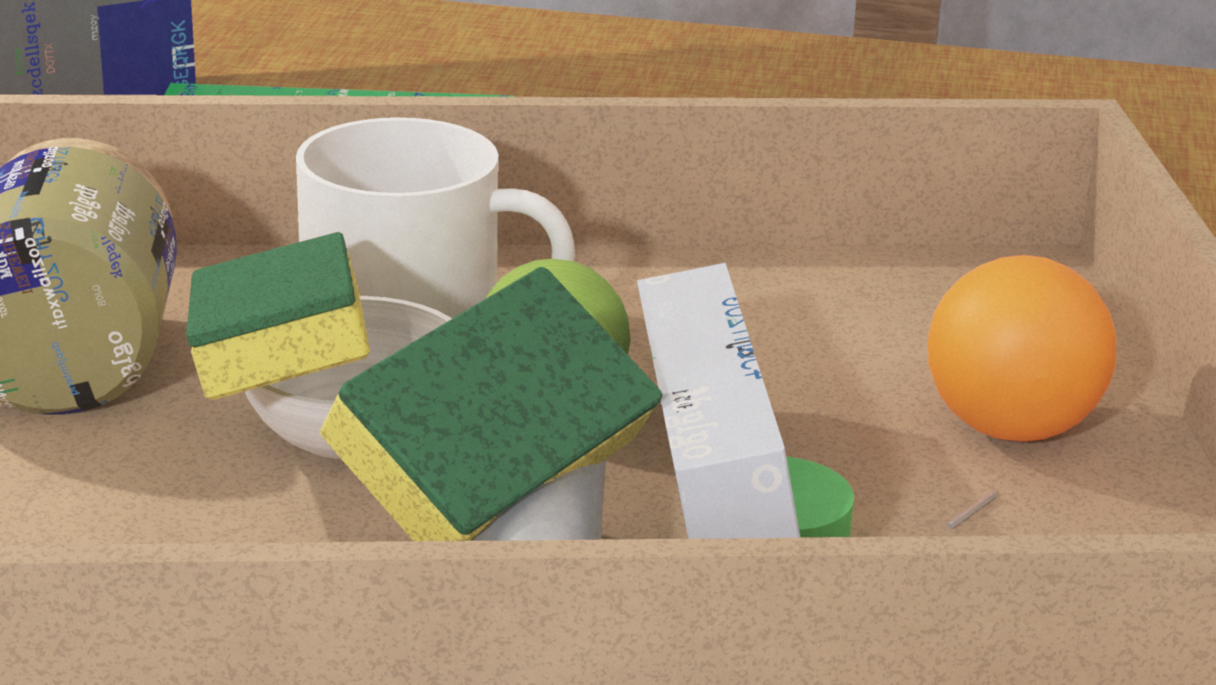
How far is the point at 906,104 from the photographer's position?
1.076 metres

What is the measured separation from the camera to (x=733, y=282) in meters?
1.063

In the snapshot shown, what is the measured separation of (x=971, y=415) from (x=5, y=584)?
0.398 metres

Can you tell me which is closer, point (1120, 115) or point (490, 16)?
point (1120, 115)

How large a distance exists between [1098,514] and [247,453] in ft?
1.113

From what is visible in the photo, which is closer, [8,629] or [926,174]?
[8,629]

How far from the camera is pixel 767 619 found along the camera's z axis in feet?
2.403

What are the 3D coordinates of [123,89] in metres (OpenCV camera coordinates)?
(-0.262, -0.137, 1.219)

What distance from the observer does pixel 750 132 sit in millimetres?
1075

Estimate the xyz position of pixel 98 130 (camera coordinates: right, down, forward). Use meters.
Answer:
(-0.237, -0.099, 1.053)

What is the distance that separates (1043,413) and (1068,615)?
177 millimetres

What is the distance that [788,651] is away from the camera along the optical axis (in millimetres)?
739

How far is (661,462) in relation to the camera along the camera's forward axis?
0.913 meters

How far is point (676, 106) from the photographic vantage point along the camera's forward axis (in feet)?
3.498

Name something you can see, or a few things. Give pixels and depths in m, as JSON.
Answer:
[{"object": "mug", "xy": [415, 229], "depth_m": 0.948}, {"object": "sponge", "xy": [489, 409], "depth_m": 0.779}]

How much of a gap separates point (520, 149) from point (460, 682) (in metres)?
0.391

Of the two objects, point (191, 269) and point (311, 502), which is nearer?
point (311, 502)

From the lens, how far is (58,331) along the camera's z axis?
90.9 centimetres
